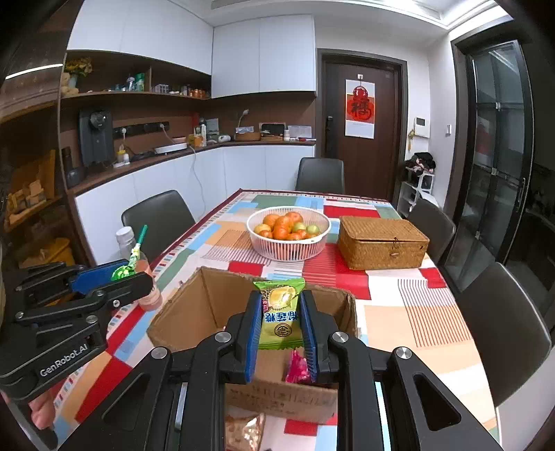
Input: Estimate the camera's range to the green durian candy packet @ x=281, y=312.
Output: 11 cm
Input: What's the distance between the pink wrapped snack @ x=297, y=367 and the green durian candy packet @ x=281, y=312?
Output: 22 cm
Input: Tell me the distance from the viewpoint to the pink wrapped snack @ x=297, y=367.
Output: 27 cm
